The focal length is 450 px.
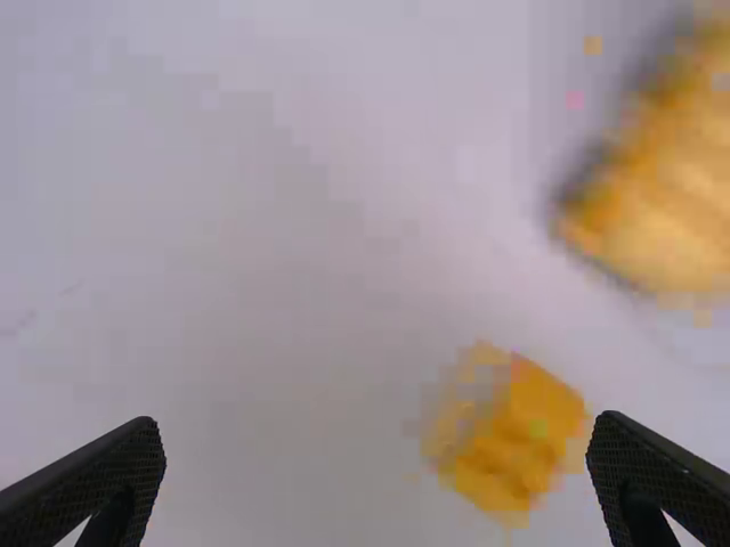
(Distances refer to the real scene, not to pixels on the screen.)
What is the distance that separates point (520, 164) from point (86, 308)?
7.79 inches

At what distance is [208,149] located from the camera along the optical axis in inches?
7.34

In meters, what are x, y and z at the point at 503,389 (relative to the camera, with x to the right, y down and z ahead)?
(0.051, 0.044, 0.177)

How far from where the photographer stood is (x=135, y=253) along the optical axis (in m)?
0.194

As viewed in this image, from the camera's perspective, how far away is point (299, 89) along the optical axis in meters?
0.180

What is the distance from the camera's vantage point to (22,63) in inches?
7.51

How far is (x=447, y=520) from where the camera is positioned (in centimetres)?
19.3

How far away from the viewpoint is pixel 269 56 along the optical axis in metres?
0.180

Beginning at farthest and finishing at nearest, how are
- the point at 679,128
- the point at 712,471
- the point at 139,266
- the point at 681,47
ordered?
the point at 139,266 > the point at 681,47 > the point at 679,128 > the point at 712,471

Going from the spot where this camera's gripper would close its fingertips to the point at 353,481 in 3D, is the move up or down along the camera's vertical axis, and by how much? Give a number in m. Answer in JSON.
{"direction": "down", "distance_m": 0.055}

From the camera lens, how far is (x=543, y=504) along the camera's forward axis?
18.8 cm

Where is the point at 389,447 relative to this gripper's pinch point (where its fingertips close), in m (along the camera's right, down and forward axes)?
(0.006, 0.039, 0.097)

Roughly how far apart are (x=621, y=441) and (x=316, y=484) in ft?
0.485

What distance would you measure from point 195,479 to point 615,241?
0.200 meters

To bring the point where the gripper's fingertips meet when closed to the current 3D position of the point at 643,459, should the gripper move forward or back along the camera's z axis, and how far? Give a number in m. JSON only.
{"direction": "back", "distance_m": 0.019}

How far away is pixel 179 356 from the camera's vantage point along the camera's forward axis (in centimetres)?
19.7

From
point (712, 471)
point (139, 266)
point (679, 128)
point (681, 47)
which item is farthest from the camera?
point (139, 266)

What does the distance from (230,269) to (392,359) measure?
0.259ft

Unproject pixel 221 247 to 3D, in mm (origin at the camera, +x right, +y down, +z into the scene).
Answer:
(-65, -13, 190)

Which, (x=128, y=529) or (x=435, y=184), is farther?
(x=435, y=184)

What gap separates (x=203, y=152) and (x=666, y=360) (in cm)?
20.8

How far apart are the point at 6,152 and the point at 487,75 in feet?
0.688

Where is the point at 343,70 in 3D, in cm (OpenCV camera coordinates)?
(-1.2, -8.4, 17.8)

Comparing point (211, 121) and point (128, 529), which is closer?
point (128, 529)

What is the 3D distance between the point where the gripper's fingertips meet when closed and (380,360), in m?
0.094

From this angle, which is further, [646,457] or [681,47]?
[681,47]

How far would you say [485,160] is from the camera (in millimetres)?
176
